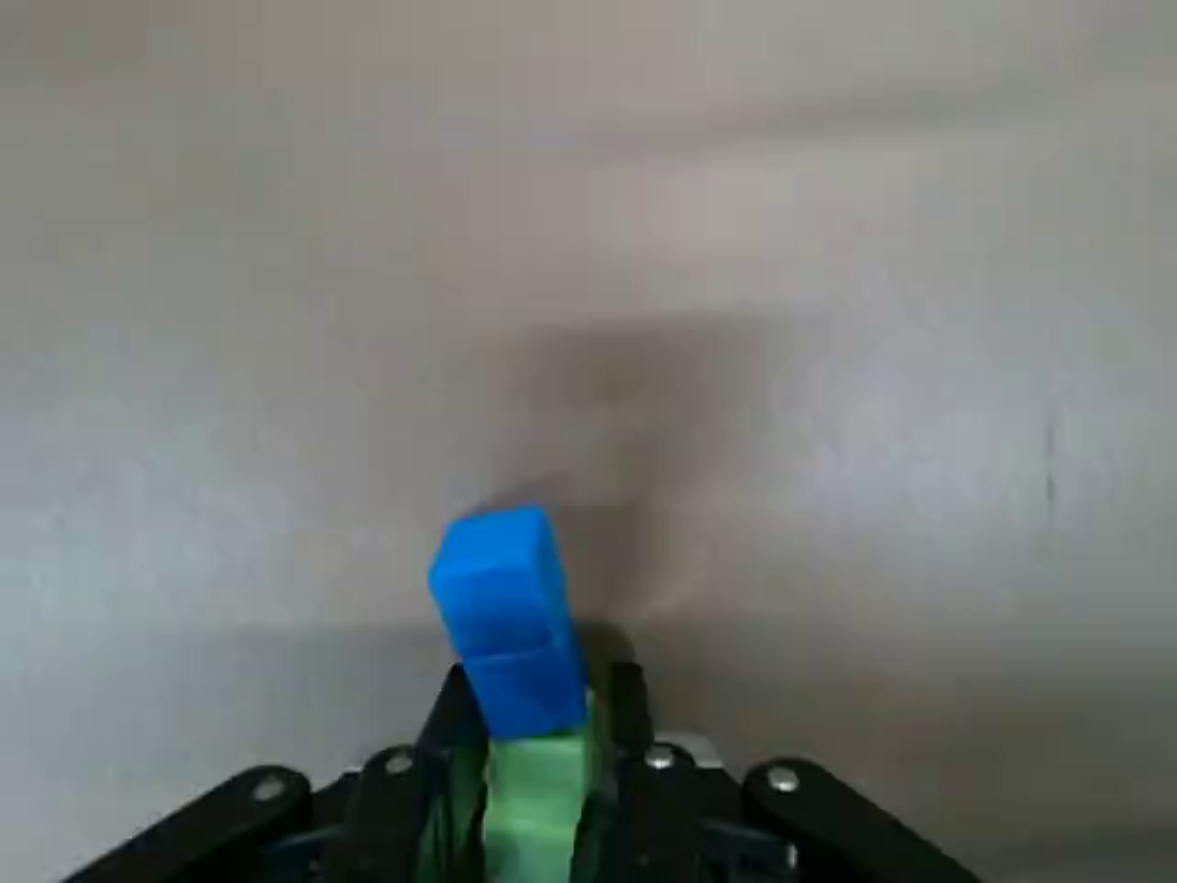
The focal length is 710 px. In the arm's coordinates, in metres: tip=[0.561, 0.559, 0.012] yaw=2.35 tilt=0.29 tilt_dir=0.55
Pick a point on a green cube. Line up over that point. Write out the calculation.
Green cube: at (532, 791)
Going straight down, the gripper lands at: (551, 694)
Offset right in the picture ≈ 0.001 m
Offset up in the picture ≈ 0.005 m (as if seen from straight overhead; perspective puts the point's pixel below the landing spot)
Picture right, in the arm's axes = (cos(yaw), sin(yaw)) = (cos(2.35), sin(2.35)) = (-0.703, 0.711)
Picture up, in the arm's axes = (-sin(yaw), cos(yaw)) = (-0.711, -0.703)
Move = offset right × picture right + offset up × picture up = 0.001 × (-0.703, 0.711) + 0.005 × (-0.711, -0.703) = (-0.004, -0.003) m
New position = tip + move = (0.561, 0.559) + (-0.004, -0.003) = (0.557, 0.556) m
Length of the move = √((-0.004)² + (-0.003)²) = 0.005 m
Lined up already (within 0.02 m)? 0.005 < 0.02, so yes
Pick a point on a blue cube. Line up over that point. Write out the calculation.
Blue cube: at (506, 619)
Going straight down, the gripper lands at: (551, 694)
Offset right in the picture ≈ -0.004 m
Offset up in the picture ≈ 0.037 m
Picture right, in the arm's axes = (cos(yaw), sin(yaw)) = (cos(2.35), sin(2.35)) = (-0.703, 0.711)
Picture up, in the arm's axes = (-sin(yaw), cos(yaw)) = (-0.711, -0.703)
Move = offset right × picture right + offset up × picture up = -0.004 × (-0.703, 0.711) + 0.037 × (-0.711, -0.703) = (-0.023, -0.029) m
New position = tip + move = (0.561, 0.559) + (-0.023, -0.029) = (0.538, 0.530) m
Length of the move = √((-0.023)² + (-0.029)²) = 0.037 m
Lined up already (within 0.02 m)? 0.037 ≥ 0.02, so no
